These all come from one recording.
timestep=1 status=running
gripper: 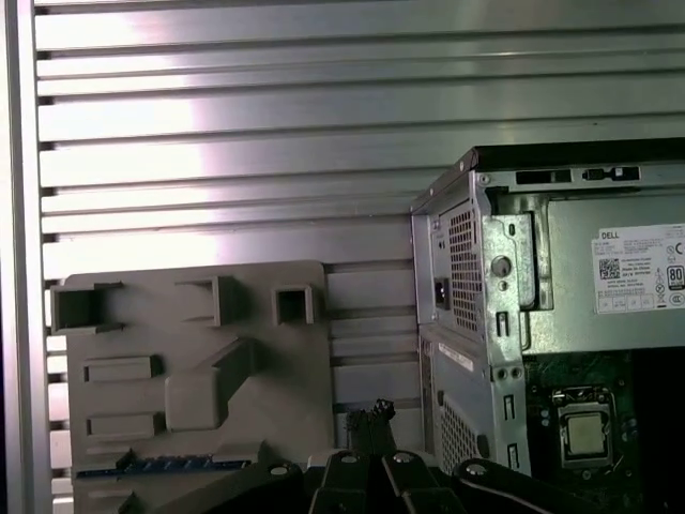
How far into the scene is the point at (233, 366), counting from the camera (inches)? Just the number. 11
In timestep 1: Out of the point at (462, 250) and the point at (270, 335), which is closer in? point at (462, 250)
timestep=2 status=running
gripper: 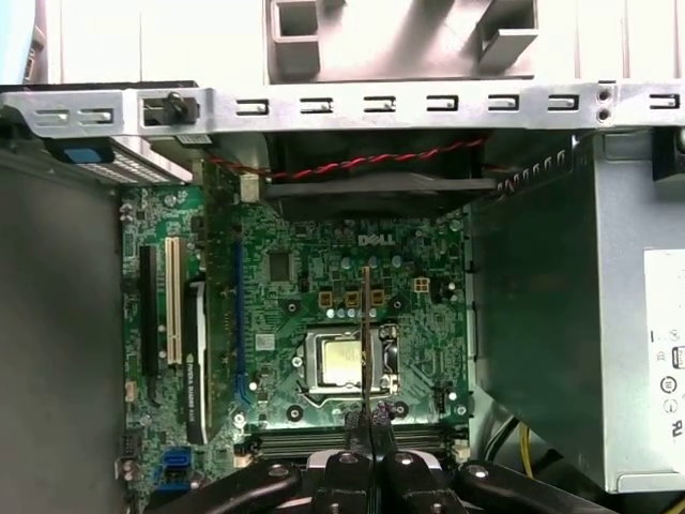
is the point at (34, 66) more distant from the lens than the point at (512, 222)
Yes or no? Yes.
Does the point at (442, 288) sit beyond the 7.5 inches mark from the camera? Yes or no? Yes.
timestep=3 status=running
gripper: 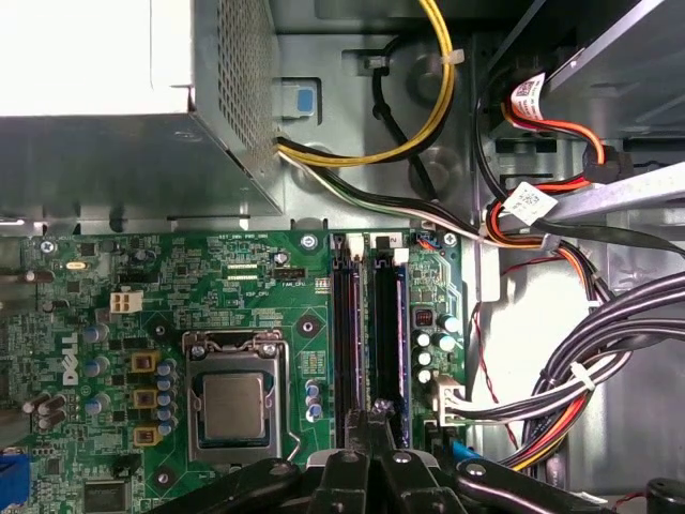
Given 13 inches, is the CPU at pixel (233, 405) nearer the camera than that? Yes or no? Yes.
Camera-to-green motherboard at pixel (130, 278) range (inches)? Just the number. 8
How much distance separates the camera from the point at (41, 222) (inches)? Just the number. 9
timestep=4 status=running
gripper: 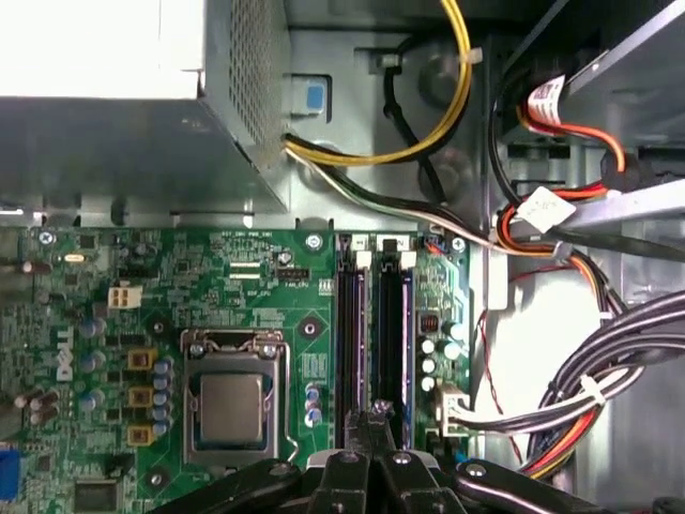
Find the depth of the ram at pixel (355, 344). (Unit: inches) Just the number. 8
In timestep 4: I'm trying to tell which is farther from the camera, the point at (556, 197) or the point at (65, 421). point at (65, 421)
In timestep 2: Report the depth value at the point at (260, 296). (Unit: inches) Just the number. 12
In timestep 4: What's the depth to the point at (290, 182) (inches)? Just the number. 9
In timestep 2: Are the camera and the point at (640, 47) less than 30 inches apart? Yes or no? Yes.
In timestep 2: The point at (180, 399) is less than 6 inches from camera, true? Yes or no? No.
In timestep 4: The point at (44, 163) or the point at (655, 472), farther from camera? point at (655, 472)
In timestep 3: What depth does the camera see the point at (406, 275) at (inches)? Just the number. 8
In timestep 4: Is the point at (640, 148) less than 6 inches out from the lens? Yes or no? No.
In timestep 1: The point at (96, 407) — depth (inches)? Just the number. 14
